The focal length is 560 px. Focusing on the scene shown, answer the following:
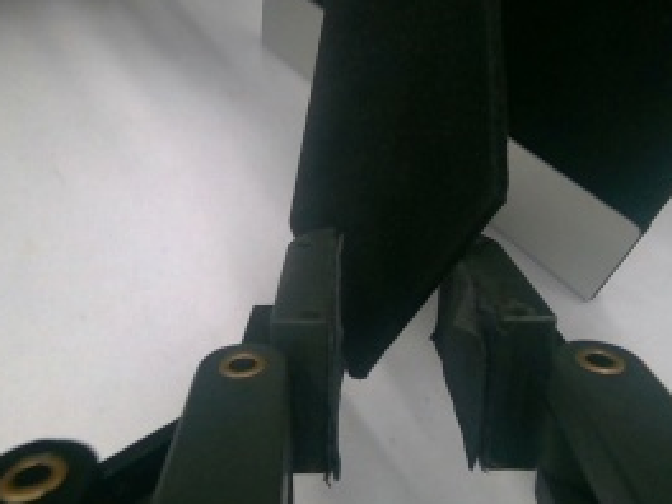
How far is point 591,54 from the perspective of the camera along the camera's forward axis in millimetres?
119

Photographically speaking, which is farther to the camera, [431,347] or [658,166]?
[431,347]

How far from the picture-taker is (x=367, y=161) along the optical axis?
0.09 m

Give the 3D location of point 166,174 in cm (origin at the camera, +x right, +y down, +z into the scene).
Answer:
(-5.5, -2.5, 18.0)

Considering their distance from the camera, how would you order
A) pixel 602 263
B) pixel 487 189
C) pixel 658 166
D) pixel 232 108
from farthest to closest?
pixel 232 108 > pixel 602 263 > pixel 658 166 > pixel 487 189

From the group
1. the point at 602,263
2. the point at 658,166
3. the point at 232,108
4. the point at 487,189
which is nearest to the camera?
the point at 487,189

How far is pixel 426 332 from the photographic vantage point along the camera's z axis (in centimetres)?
14.8

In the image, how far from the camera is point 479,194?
0.215 feet

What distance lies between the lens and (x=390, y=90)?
0.09 m

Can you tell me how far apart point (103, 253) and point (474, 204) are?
12.9 cm

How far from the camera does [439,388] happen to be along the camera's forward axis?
140mm

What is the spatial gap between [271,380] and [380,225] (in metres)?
0.03

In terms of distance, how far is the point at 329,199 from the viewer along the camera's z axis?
4.55 inches

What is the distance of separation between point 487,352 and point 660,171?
0.07 metres

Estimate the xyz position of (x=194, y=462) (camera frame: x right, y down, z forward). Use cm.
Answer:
(-1.4, 2.0, 5.4)

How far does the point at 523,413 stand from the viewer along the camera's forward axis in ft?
0.25

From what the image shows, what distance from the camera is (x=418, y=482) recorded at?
12.8 cm

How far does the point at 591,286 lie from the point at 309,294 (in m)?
0.10

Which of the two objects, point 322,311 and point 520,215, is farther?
point 520,215

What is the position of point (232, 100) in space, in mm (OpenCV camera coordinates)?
(-37, -55, 199)

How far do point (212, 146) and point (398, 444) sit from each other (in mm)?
113

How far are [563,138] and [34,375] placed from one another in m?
0.15

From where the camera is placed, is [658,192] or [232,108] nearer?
[658,192]
